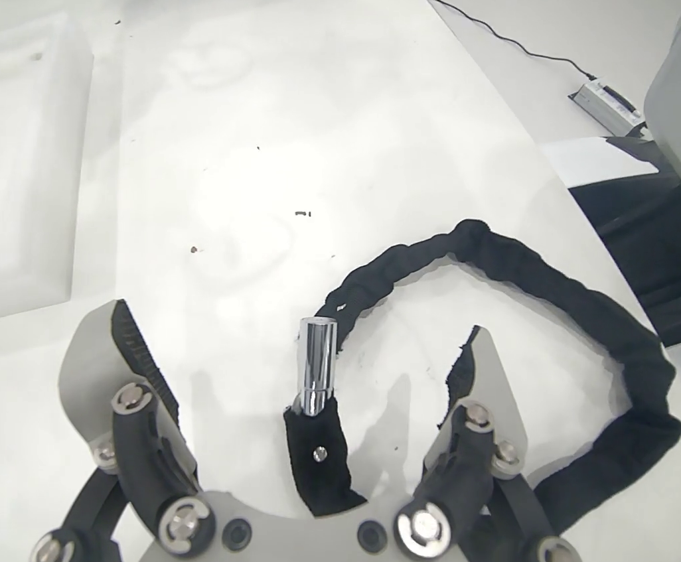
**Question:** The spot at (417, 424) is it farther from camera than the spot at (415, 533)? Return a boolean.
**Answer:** True

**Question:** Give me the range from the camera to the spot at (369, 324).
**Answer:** 20.0cm

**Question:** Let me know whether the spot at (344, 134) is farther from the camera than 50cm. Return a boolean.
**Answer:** False

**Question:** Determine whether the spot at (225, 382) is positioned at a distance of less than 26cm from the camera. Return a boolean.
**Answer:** True

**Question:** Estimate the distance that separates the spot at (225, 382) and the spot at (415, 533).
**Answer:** 14.7cm

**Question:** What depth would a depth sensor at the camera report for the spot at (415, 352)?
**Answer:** 19.4cm

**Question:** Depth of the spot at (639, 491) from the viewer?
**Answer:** 16.2cm

